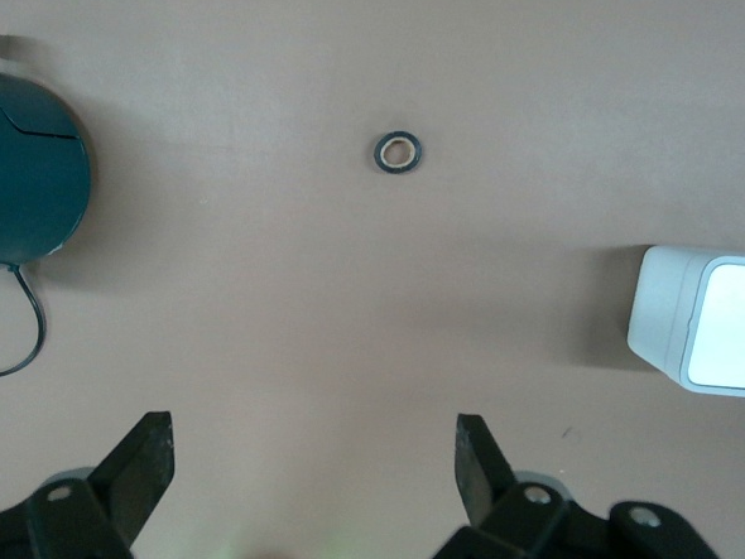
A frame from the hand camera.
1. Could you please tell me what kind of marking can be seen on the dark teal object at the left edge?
A thin dark line
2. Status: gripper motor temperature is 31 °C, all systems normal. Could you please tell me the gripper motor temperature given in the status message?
31 °C
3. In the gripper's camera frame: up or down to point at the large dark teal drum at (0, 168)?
For the jaws to point directly at the large dark teal drum at (0, 168), the camera frame direction is up.
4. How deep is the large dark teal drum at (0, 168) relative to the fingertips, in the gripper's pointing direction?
Moving straight along its axis, the tool tip reaches the level of the large dark teal drum at (0, 168) after 29.9 centimeters.
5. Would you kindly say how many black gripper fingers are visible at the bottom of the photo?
Two
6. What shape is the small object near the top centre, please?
A ring
